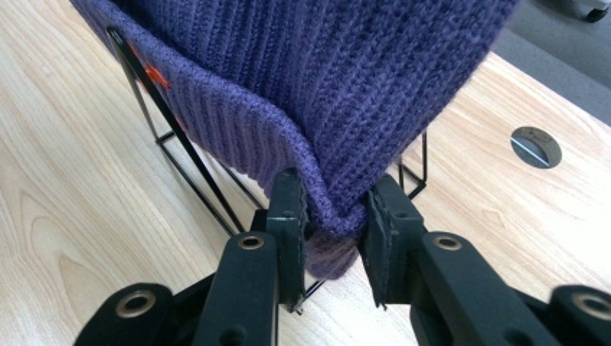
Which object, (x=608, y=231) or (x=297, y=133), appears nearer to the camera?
(x=297, y=133)

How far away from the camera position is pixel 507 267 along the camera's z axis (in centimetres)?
25.2

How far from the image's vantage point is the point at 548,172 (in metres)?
0.297

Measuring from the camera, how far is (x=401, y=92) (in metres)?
0.064

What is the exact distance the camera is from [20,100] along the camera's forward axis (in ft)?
1.001

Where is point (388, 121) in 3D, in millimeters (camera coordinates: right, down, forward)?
(18, -11, 67)

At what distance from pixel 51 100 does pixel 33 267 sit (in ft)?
0.546

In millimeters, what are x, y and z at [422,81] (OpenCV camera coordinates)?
(23, -18, 61)

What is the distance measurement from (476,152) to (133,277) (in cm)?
31.9

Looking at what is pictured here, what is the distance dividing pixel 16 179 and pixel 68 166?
4.1 cm

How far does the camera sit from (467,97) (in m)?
0.336

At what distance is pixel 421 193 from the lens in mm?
278

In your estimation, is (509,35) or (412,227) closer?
(412,227)

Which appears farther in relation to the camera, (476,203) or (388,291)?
(476,203)

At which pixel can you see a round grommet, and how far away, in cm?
(535, 146), 31.1 cm

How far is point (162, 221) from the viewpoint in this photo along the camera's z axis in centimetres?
25.6

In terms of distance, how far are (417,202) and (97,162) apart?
0.286 metres

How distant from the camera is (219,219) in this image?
25.7cm
